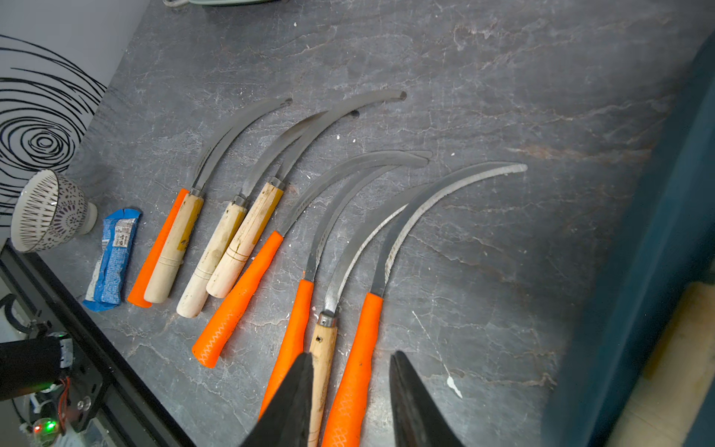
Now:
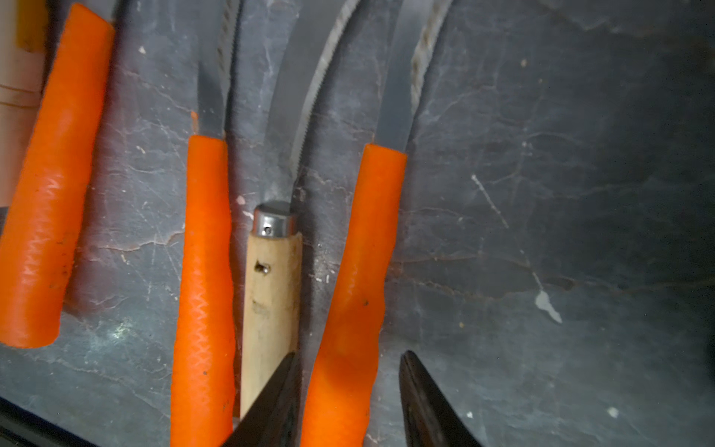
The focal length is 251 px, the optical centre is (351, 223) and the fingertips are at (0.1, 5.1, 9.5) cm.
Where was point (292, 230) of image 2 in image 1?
[333, 324]
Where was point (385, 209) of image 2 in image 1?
[373, 321]
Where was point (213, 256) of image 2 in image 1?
[298, 332]
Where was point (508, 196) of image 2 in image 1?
[428, 322]
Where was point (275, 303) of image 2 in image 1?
[321, 357]
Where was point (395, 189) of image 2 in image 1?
[377, 313]
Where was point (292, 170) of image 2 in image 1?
[337, 298]
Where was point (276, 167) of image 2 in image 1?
[331, 296]
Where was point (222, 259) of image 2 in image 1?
[301, 334]
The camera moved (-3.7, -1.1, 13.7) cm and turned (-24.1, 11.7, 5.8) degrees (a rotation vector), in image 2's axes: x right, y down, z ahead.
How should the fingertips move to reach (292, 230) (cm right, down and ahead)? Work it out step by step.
Match in image 1: (333, 324)
Lens distortion: small, but non-square pixels can throw off triangulation
Estimated depth ≈ 9.6 cm
Right of the camera = (x − centre x) × depth / focal length = (292 − 351) × 9.6 / 251 = -2.3 cm
Down from the camera = (y − centre y) × depth / focal length = (230 − 223) × 9.6 / 251 = 0.3 cm
From the fingertips = (right, down, depth) − fingertips = (-2.3, 0.3, 9.6) − (0.1, 5.1, 9.5) = (-2.4, -4.8, 0.1) cm
Between the fingers? no
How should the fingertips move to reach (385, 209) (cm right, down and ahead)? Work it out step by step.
Match in image 1: (373, 321)
Lens distortion: small
Corrected for the turn = (373, 321) rotated by (24.1, -11.7, -5.8) degrees = (325, 211)
Disparity in x = 325 − 385 = -60 px
Pixels from centre = 325 − 351 = -26 px
Depth = (focal length × move right − pixels from centre × move ahead) / disparity = (251 × (-3.7) − (-26) × 13.7) / (-60) = (-928.7 − (-356.2)) / (-60) = -572.5 / (-60) = 9.5 cm
Right of the camera = (x − centre x) × depth / focal length = (385 − 351) × 9.5 / 251 = 1.3 cm
Down from the camera = (y − centre y) × depth / focal length = (209 − 223) × 9.5 / 251 = -0.5 cm
From the fingertips = (right, down, depth) − fingertips = (1.3, -0.5, 9.5) − (0.1, 5.1, 9.5) = (1.2, -5.6, 0.0) cm
Between the fingers? no
